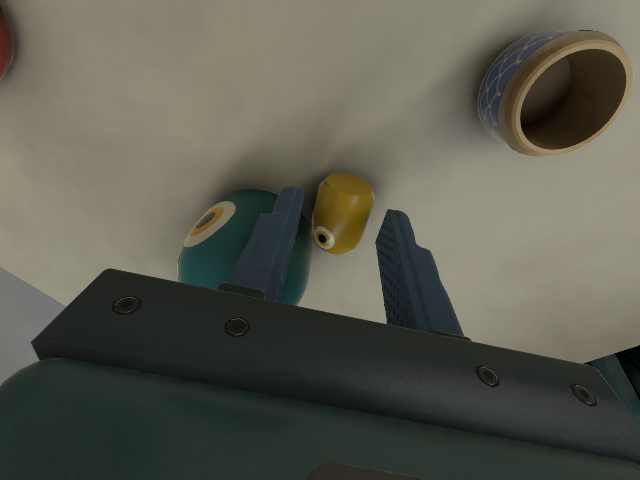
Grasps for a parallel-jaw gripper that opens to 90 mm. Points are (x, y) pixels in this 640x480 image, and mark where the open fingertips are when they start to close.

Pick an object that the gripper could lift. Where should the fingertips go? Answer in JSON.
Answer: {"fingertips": [[307, 151], [365, 250]]}

